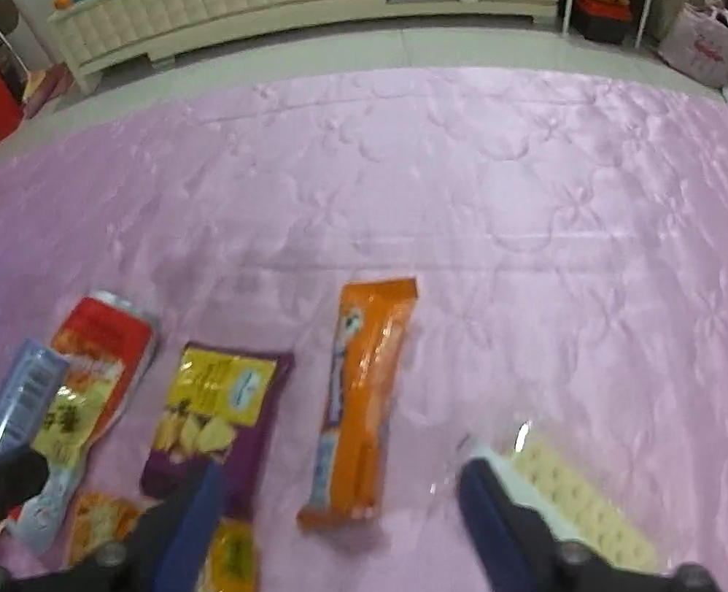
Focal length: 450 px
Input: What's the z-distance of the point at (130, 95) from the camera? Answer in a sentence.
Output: In camera coordinates, the point at (130, 95) has a depth of 122.8 centimeters.
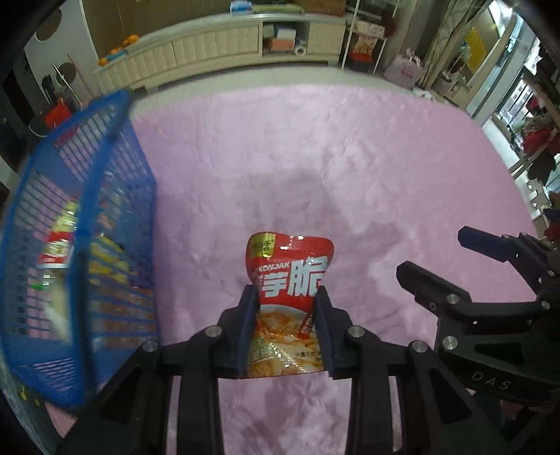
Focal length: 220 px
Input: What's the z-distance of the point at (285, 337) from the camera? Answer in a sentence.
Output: In camera coordinates, the point at (285, 337) has a depth of 9.1 centimeters.
